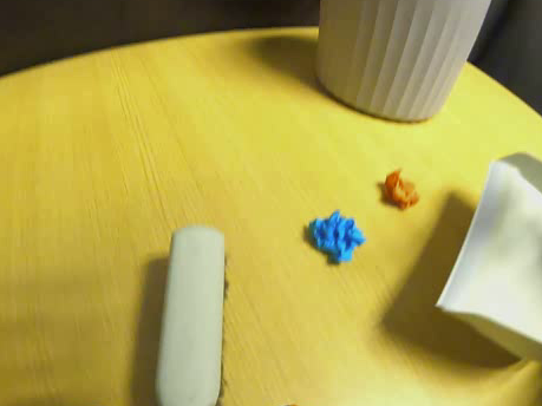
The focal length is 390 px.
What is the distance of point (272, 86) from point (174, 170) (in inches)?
8.22

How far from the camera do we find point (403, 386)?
228 millimetres

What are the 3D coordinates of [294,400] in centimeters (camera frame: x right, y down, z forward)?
(2.2, 14.2, 21.3)

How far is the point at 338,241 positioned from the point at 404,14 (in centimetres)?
26.9

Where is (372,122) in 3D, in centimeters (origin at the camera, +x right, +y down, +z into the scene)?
(12.7, -11.2, 44.3)

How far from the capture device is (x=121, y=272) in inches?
10.31

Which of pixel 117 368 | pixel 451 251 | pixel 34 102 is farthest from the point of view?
pixel 34 102

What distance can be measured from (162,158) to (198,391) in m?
0.260

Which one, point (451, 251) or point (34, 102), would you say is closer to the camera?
point (451, 251)

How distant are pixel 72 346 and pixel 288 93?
0.399 meters

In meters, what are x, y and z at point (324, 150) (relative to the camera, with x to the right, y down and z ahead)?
(0.057, -0.062, 0.390)

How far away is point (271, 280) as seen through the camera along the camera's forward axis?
27.5 cm

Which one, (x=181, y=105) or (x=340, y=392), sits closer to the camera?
(x=340, y=392)

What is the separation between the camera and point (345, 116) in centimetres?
44.2

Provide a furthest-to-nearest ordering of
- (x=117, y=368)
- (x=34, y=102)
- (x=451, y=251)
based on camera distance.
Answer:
(x=34, y=102)
(x=451, y=251)
(x=117, y=368)

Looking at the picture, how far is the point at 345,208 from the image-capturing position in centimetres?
33.5

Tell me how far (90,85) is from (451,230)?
47.1cm

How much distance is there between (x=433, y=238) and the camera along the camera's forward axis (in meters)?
0.325

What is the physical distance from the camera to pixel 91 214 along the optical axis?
0.296 metres

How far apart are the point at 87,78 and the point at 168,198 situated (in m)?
0.288

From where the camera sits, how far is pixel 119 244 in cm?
27.8

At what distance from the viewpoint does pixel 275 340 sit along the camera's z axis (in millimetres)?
242
